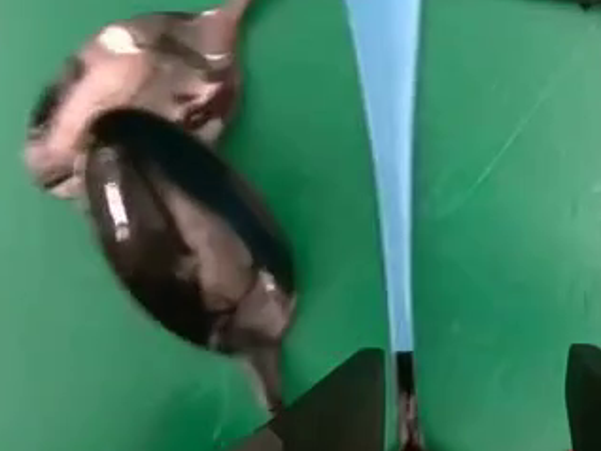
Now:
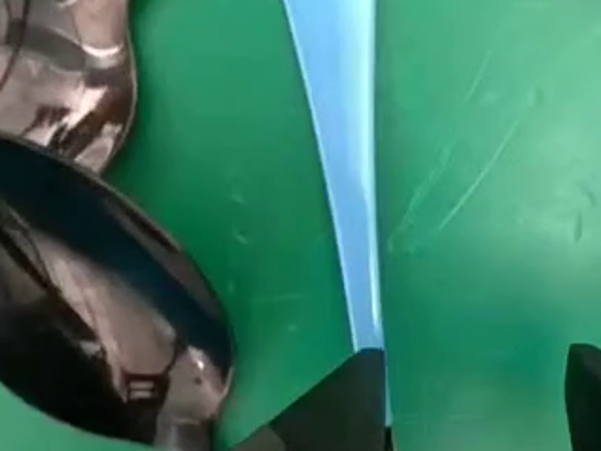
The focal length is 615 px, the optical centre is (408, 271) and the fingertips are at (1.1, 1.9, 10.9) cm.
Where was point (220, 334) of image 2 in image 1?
[287, 267]
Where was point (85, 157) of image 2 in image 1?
[205, 131]
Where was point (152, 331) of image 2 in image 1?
[237, 260]
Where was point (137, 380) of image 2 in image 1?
[223, 300]
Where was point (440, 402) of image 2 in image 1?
[456, 339]
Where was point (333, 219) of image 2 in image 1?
[380, 188]
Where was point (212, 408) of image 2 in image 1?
[278, 330]
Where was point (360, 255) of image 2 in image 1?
[396, 223]
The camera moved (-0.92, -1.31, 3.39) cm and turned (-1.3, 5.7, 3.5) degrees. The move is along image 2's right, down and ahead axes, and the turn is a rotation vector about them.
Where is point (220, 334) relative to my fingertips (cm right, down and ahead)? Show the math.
Same point in image 1: (287, 267)
Lens distortion: small
With the camera's turn undone = (287, 267) rotated by (1.3, -5.7, -3.5) degrees = (222, 262)
Disparity in y = 262 - 334 = -72 px
Pixels from centre = 262 - 271 = -9 px
Depth = (focal length * move down - pixels from centre * move ahead) / disparity = (615 * (-1.31) - (-9) * 3.39) / (-72) = (-805.65 - (-30.51)) / (-72) = -775.14 / (-72) = 10.8 cm
Right of the camera = (x - centre x) * depth / focal length = (220 - 408) * 10.8 / 615 = -3.3 cm
Down from the camera = (y - centre y) * depth / focal length = (334 - 271) * 10.8 / 615 = 1.1 cm
Offset = (right, down, depth) - fingertips = (-3.3, 1.1, 10.8) - (1.1, 1.9, 10.9) = (-4.4, -0.8, -0.1) cm
Would closing now pinch that exact spot? maybe
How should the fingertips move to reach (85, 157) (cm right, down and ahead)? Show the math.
Same point in image 1: (205, 131)
Lens distortion: small
With the camera's turn undone = (205, 131) rotated by (1.3, -5.7, -3.5) degrees = (124, 126)
Disparity in x = 124 - 85 = 39 px
Pixels from centre = 124 - 408 = -284 px
Depth = (focal length * move right - pixels from centre * move ahead) / disparity = (615 * (-0.92) - (-284) * 3.39) / 39 = (-565.8 - (-962.76)) / 39 = 396.96 / 39 = 10.2 cm
Right of the camera = (x - centre x) * depth / focal length = (85 - 408) * 10.2 / 615 = -5.4 cm
Down from the camera = (y - centre y) * depth / focal length = (157 - 271) * 10.2 / 615 = -1.9 cm
Offset = (right, down, depth) - fingertips = (-5.4, -1.9, 10.2) - (1.1, 1.9, 10.9) = (-6.5, -3.8, -0.7) cm
Would closing now pinch that exact spot? no
